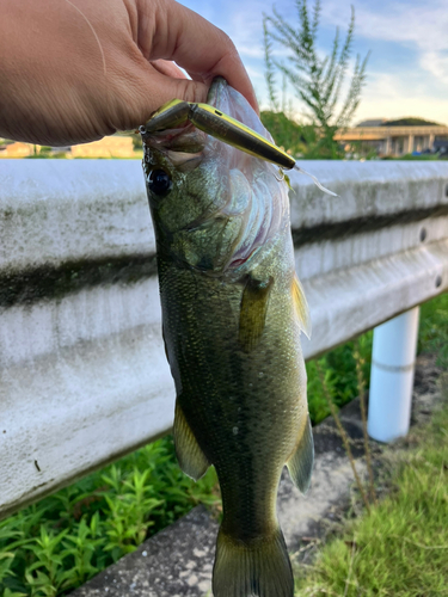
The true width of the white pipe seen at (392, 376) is 12.4 cm.
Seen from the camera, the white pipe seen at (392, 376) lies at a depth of 234.6 cm.
